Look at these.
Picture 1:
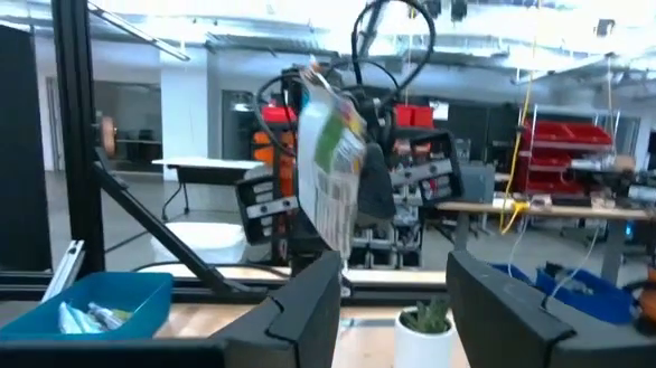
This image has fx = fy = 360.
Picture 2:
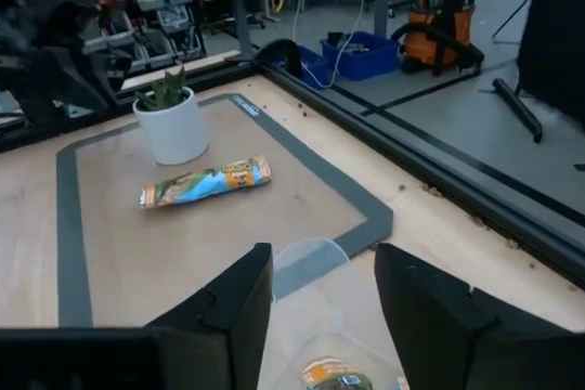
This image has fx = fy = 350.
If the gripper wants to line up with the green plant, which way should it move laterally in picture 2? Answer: Left.
